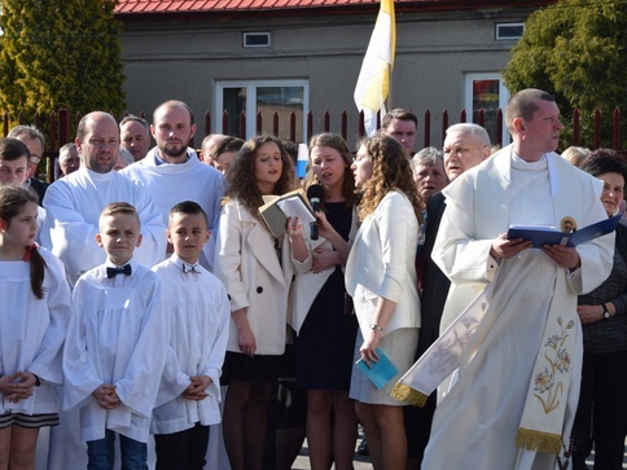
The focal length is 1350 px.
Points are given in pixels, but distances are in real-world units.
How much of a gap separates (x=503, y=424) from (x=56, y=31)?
653 inches

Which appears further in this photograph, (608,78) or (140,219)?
(608,78)

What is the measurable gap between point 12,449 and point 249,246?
69.5 inches

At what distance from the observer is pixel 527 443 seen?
6.58 metres

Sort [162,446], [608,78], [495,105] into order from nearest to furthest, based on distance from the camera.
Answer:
[162,446] < [608,78] < [495,105]

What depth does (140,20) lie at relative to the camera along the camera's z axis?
22.7 meters

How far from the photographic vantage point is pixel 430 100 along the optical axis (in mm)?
21205

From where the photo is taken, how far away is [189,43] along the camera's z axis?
22.5m

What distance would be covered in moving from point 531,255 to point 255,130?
15.6 m

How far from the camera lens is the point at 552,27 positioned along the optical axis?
57.2 feet

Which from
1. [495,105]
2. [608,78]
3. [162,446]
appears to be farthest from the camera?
[495,105]

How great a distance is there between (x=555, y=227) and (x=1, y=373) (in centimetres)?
275

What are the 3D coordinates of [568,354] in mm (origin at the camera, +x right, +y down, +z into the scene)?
(1242, 582, 6686)

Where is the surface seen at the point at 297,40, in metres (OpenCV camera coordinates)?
(-0.26, -3.15, 21.95)

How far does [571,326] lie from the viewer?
6718 mm

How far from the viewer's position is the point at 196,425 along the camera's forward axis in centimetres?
669

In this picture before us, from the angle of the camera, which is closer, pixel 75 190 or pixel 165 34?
pixel 75 190

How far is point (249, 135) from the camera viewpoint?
22750mm

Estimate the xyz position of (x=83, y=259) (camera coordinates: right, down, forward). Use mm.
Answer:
(-1257, 135, 7366)

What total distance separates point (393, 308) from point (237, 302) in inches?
34.8

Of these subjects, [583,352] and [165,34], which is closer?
[583,352]

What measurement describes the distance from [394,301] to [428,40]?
576 inches

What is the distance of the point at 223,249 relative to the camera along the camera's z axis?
7423mm
